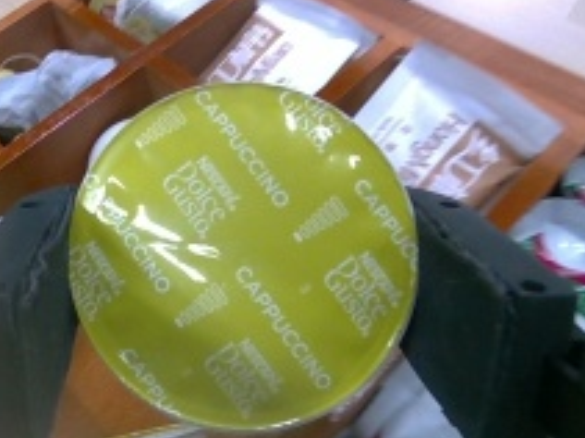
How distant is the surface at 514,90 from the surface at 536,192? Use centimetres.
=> 3.5 centimetres.
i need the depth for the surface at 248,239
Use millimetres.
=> 84 millimetres.
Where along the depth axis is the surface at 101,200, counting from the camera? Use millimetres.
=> 83 millimetres.
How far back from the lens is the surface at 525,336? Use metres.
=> 0.075 metres.
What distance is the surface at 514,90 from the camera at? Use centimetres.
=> 19.5 centimetres.
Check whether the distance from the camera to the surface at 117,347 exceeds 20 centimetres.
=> Nope.
